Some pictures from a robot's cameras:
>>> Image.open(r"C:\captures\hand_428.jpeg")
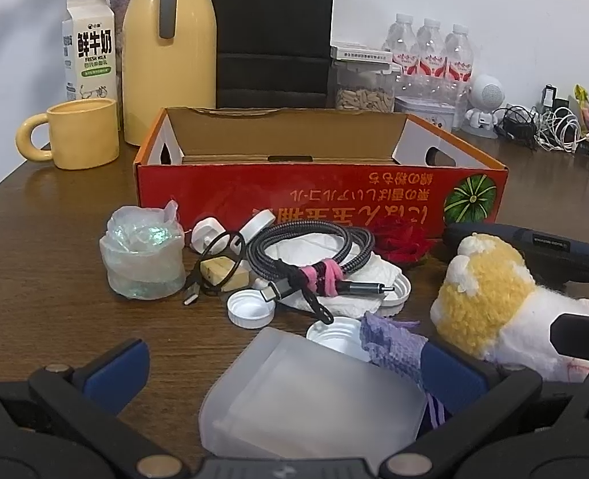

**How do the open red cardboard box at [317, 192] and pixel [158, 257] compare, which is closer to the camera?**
Pixel [158, 257].

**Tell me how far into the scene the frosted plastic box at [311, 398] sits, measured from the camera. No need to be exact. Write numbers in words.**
Sixteen centimetres.

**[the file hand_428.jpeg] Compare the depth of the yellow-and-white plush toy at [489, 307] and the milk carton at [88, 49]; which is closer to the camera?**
The yellow-and-white plush toy.

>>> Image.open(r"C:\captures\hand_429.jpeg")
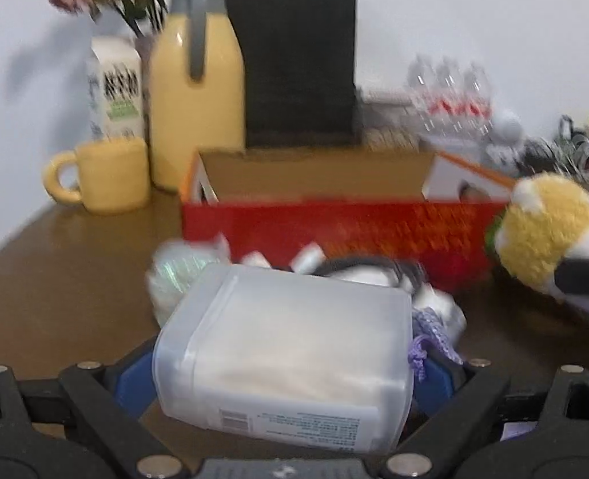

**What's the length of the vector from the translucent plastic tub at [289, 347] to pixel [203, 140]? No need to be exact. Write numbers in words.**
Forty-nine centimetres.

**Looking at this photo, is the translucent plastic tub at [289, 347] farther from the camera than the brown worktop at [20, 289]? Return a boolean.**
False

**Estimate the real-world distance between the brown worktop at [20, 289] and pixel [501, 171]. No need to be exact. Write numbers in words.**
Eighty-six centimetres.

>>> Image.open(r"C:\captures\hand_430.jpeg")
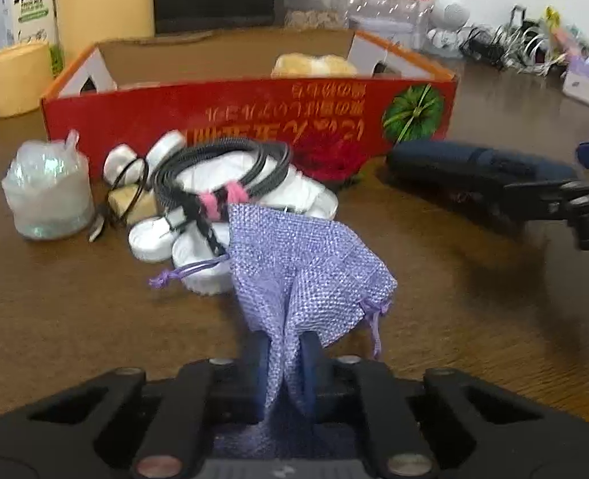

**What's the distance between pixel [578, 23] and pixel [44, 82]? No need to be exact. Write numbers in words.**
One hundred fifteen centimetres.

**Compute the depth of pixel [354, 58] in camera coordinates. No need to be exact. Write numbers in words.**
Fifty centimetres.

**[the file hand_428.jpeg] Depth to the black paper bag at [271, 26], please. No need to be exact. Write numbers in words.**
Sixty-five centimetres.

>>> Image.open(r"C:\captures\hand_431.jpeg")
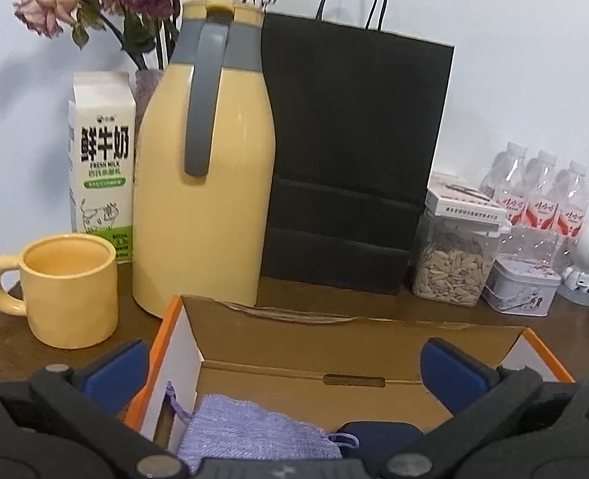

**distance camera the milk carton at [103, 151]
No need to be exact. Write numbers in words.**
Forty-five centimetres.

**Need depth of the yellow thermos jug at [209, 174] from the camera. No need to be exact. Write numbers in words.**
Thirty-six centimetres.

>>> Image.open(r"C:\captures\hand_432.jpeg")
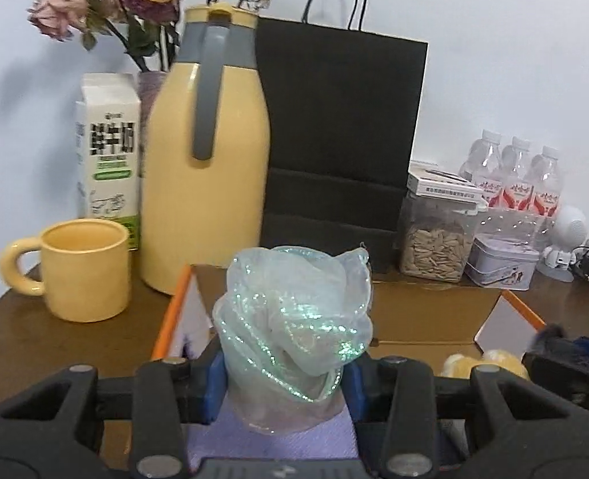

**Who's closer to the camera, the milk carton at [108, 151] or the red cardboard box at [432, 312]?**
The red cardboard box.

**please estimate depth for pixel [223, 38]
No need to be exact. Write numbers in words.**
Thirty-five centimetres.

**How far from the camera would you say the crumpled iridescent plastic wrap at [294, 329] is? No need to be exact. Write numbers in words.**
Twelve centimetres.

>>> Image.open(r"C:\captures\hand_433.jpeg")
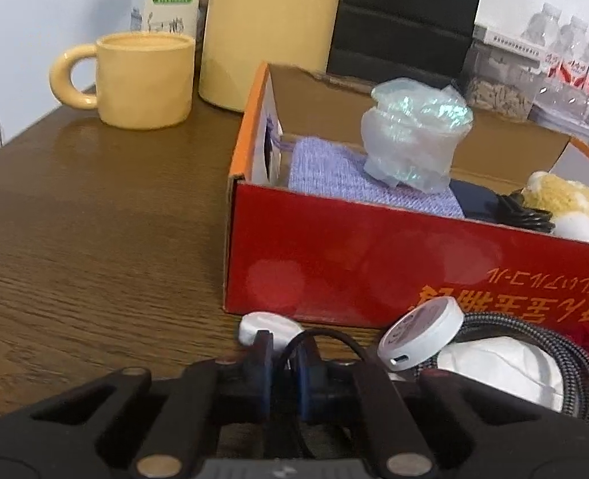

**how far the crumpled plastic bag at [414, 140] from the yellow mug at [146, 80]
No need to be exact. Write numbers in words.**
Twenty-five centimetres.

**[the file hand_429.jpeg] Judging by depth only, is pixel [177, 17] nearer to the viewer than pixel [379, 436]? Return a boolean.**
False

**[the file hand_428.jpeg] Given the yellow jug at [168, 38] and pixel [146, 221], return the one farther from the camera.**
The yellow jug at [168, 38].

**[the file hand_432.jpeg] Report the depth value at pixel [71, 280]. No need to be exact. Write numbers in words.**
Thirty-six centimetres.

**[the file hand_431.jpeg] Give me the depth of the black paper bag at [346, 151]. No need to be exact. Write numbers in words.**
Fifty-one centimetres.

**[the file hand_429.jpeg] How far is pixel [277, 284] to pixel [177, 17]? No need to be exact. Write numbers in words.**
Fifty-two centimetres.

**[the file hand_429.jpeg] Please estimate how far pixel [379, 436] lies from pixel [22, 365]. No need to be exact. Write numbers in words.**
Twenty-three centimetres.

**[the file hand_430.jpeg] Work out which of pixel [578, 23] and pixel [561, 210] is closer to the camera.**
Pixel [561, 210].

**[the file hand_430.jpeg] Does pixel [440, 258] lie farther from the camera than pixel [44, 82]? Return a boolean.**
False

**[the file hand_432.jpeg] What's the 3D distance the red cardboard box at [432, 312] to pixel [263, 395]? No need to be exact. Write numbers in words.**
Thirty-four centimetres.

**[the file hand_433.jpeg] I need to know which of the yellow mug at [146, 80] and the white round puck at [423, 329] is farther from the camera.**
The yellow mug.

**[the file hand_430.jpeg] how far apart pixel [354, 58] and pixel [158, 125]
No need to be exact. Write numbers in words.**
Thirty-one centimetres.

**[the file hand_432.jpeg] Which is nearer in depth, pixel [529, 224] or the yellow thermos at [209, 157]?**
The yellow thermos at [209, 157].

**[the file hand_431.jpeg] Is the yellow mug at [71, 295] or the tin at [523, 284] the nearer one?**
The yellow mug.

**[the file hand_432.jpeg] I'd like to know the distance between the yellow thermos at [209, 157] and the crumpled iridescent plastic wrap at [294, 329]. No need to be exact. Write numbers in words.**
Thirty-one centimetres.

